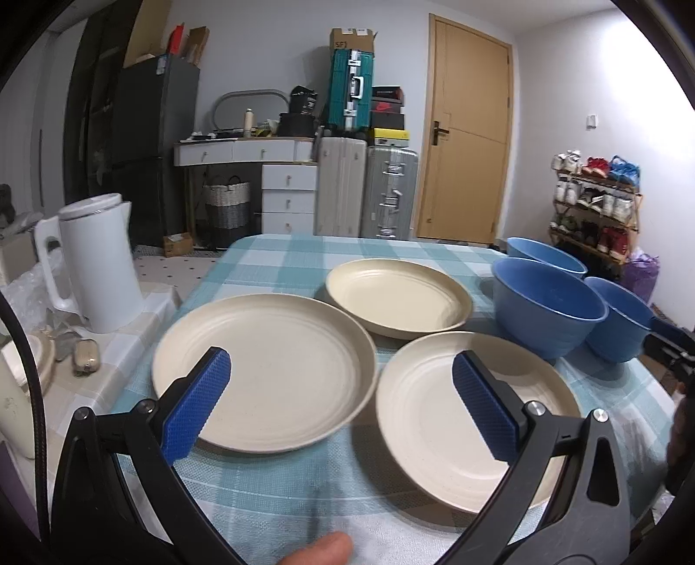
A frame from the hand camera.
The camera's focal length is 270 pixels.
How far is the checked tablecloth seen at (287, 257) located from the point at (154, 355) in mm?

About 371 mm.

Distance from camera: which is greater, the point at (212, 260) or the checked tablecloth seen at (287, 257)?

The point at (212, 260) is the farther one.

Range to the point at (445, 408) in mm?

The depth is 211 mm.

